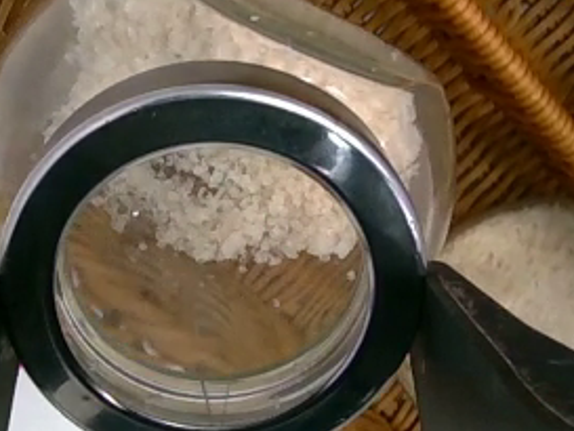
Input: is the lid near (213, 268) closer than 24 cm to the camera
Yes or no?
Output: yes
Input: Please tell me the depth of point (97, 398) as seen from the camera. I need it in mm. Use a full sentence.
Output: Point (97, 398) lies at roughly 138 mm from the camera.
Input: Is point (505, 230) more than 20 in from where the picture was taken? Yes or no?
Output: no
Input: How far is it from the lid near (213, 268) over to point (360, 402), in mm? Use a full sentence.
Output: Point (360, 402) lies at a distance from the lid near (213, 268) of about 34 mm.
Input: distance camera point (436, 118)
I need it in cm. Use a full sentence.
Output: Point (436, 118) is at a depth of 17.1 cm.
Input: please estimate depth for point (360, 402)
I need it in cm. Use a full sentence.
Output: Point (360, 402) is at a depth of 14.4 cm.
